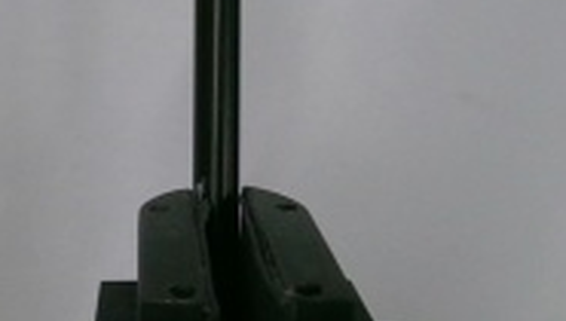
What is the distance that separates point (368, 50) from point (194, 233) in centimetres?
10.1

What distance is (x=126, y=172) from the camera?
0.156m

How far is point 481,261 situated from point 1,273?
0.376 ft

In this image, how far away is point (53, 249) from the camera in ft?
0.484

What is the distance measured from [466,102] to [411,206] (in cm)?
3.1

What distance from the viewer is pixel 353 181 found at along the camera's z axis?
0.168 metres

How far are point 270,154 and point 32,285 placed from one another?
6.5cm

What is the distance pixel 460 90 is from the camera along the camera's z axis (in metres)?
0.179

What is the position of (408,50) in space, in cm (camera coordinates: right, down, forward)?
(3.0, -2.7, 17.8)

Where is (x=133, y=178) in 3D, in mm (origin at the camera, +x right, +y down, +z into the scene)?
(-36, 4, 156)

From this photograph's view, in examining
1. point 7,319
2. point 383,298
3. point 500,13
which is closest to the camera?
point 7,319

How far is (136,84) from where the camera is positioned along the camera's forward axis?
0.161m

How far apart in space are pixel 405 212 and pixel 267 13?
0.196ft

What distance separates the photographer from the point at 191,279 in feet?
0.253

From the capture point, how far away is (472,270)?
0.169 metres

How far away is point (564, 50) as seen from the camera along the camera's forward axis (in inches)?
7.39

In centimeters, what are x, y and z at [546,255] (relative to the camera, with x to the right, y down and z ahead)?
(6.2, 2.4, 17.4)

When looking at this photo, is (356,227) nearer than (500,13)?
Yes

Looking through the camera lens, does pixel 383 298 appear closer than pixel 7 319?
No

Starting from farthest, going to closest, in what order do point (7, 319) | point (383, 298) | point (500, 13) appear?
1. point (500, 13)
2. point (383, 298)
3. point (7, 319)

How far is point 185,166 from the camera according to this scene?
6.26 inches
